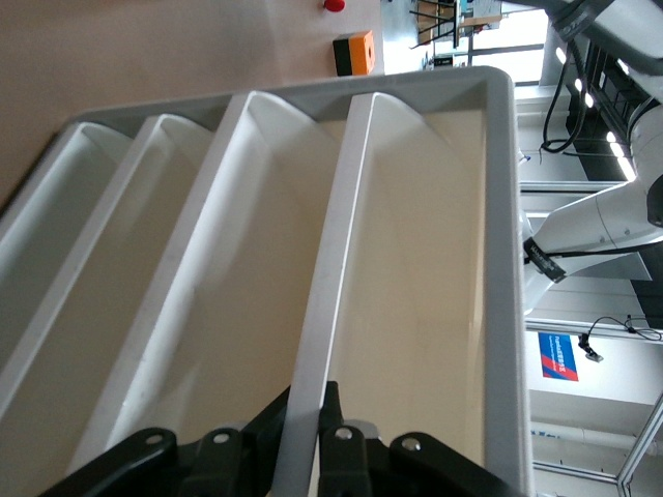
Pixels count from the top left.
How far from the camera would you say the point at [220, 238] is? Answer in a sentence.
In camera coordinates, the point at [220, 238] has a depth of 19.4 cm.
is the camera less than 10 cm away from the point at [432, 132]
No
What's the camera depth reading for the point at [171, 208]? Answer in a sentence.
From where the picture was taken, the point at [171, 208] is about 24.8 cm away.
The point at [233, 82] and the point at [385, 97]: which one is nearer to the camera? Answer in a sentence.
Of the point at [233, 82] and the point at [385, 97], the camera is closer to the point at [385, 97].
checking depth order, the point at [368, 99] or the point at [299, 58] nearer the camera? Answer in a sentence.
In this photo, of the point at [368, 99] and the point at [299, 58], the one closer to the camera is the point at [368, 99].
how far is the point at [385, 97] from the point at [171, 208] in real life
Answer in a sentence.
The segment joining the point at [171, 208] and the point at [385, 97] has a length of 14.4 cm.
